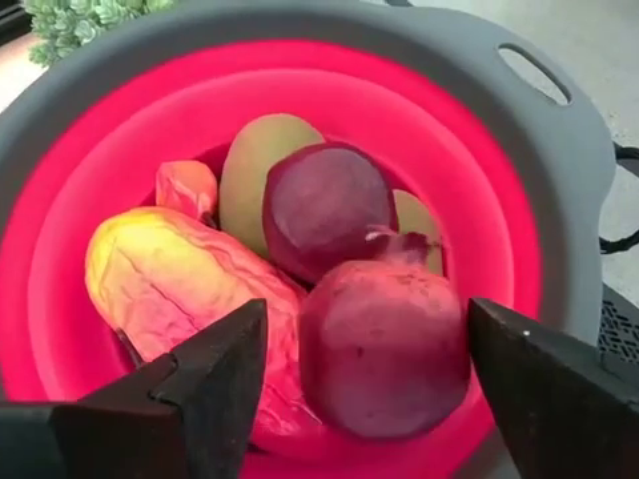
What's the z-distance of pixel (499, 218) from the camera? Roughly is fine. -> Somewhere near 6 inches.
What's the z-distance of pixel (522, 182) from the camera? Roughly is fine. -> Somewhere near 6 inches.
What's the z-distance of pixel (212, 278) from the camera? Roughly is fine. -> Somewhere near 5 inches.
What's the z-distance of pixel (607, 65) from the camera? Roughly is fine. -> Somewhere near 66 inches.
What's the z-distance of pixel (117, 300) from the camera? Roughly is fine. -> Somewhere near 5 inches.
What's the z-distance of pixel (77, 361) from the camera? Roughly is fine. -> Somewhere near 6 inches.
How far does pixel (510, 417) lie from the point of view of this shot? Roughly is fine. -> It's 3 inches away.
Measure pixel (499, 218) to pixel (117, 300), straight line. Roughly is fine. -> Somewhere around 5 inches.
